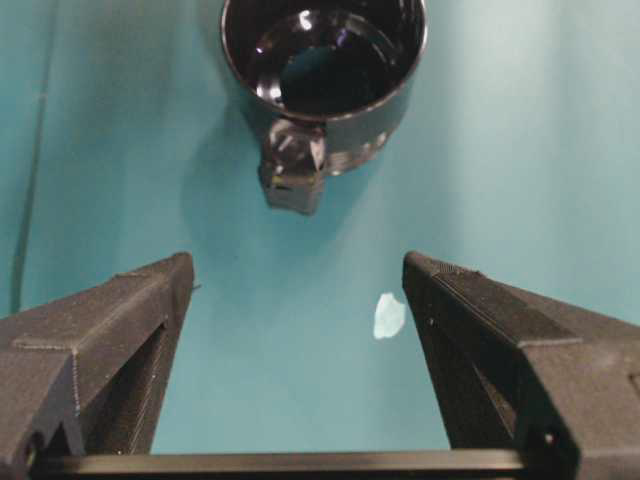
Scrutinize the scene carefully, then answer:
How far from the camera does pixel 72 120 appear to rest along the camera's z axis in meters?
0.287

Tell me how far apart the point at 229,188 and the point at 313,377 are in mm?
88

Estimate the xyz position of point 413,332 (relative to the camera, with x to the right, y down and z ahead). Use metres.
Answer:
(0.043, 0.039, 0.258)

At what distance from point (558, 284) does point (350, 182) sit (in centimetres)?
9.6

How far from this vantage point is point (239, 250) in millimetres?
269

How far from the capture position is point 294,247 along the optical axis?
0.269 m

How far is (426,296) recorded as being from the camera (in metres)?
0.145

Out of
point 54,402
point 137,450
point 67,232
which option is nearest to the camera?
point 54,402

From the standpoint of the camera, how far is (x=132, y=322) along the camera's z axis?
0.120 m

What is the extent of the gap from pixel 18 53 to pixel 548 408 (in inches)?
11.40

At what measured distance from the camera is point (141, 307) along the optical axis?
4.92 inches

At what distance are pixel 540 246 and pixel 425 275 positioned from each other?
0.464 feet

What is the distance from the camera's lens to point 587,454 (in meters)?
0.074

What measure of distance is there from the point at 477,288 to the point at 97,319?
2.86 inches

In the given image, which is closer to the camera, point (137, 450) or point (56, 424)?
point (56, 424)

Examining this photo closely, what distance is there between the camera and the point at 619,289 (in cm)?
26.1

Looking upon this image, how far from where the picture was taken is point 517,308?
0.114 m

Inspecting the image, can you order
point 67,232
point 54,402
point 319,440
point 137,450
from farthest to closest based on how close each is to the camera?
point 67,232 > point 319,440 > point 137,450 > point 54,402

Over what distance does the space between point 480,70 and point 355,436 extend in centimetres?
16.9

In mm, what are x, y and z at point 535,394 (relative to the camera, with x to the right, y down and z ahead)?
(33, 23, 92)

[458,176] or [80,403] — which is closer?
[80,403]

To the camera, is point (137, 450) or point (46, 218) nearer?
point (137, 450)

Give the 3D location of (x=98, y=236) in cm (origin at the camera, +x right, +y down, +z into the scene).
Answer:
(-9.0, 0.0, 27.2)
